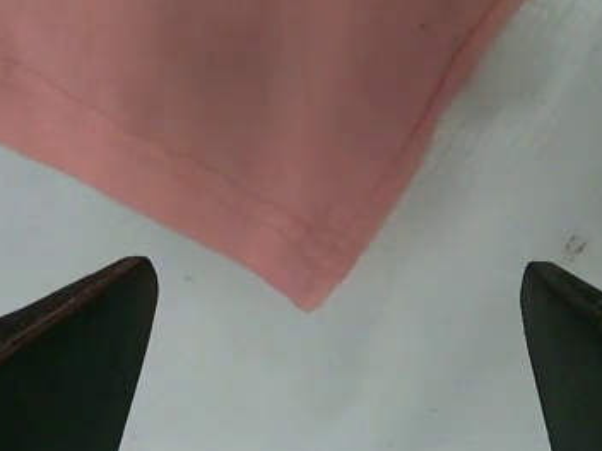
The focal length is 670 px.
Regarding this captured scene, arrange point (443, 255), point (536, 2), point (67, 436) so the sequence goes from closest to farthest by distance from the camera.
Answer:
point (67, 436) < point (536, 2) < point (443, 255)

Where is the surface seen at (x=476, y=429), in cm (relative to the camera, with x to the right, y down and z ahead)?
(6.5, 7.6, 24.6)

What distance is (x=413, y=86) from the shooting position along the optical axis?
6.67 inches

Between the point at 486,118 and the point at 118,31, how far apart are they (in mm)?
96

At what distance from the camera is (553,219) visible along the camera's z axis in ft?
0.620

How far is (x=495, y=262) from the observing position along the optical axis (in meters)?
0.200

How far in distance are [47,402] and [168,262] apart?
0.107 m

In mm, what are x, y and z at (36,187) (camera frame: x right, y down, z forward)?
(-76, -11, 200)

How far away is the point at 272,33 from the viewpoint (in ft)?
0.542

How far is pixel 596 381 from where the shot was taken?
0.102 meters

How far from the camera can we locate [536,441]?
247 millimetres

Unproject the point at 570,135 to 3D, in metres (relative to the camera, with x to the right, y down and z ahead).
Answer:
(0.072, -0.024, 0.173)

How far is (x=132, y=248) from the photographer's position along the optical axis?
0.688ft

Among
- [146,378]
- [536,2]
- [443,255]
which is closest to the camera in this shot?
[536,2]

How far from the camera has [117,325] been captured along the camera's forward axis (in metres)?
0.134

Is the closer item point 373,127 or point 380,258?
point 373,127

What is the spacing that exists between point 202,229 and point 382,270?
0.056 metres

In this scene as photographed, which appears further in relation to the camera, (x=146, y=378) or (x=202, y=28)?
(x=146, y=378)

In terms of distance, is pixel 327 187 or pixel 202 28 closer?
pixel 202 28

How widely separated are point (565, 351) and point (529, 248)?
0.082 metres

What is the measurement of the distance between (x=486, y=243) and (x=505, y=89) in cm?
5.0

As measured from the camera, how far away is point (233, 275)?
212mm

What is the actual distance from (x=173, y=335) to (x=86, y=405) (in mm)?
110
